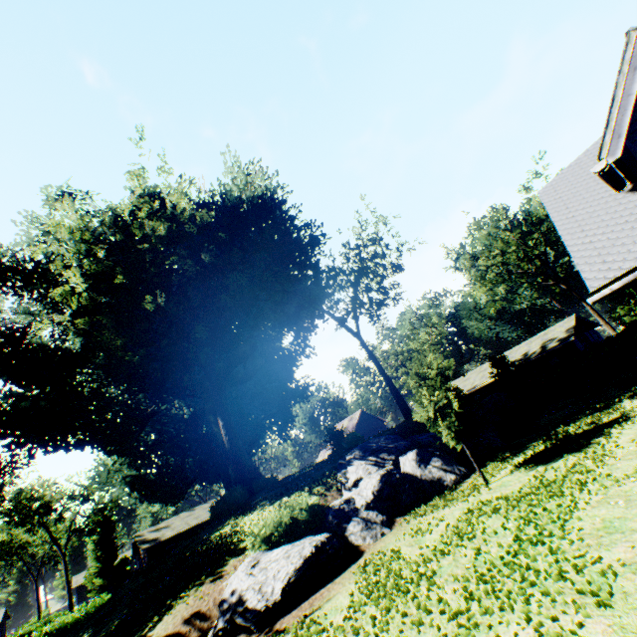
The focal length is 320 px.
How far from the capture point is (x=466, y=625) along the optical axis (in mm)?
4625

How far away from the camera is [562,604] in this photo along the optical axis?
13.8 feet

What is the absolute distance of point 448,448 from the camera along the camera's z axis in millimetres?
15906

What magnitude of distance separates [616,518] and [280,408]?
4507 cm

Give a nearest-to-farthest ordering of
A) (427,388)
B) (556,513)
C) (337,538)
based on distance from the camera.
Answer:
1. (556,513)
2. (337,538)
3. (427,388)

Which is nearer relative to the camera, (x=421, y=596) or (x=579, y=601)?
(x=579, y=601)

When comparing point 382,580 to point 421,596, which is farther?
point 382,580

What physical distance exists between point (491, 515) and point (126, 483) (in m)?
38.1

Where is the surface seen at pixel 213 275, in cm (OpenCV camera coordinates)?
(-866, -357, 2628)

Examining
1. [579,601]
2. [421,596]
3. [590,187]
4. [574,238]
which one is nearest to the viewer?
[579,601]

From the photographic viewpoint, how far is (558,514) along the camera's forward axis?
669cm

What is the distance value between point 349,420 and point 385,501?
61.4 meters

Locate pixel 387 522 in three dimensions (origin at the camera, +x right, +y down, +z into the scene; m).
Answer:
(2.59, 7.63, 11.94)

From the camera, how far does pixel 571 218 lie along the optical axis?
8820 mm

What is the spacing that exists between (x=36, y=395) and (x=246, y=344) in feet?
53.4

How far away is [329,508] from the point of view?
12.7m

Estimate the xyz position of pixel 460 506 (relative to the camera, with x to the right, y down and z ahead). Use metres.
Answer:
(4.60, 6.09, 10.34)

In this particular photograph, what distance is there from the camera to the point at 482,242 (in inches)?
3002

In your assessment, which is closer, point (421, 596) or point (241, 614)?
point (421, 596)

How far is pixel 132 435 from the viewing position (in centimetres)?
2506

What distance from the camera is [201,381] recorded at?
99.7 ft

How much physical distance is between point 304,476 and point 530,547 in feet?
46.5

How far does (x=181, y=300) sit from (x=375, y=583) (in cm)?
2266
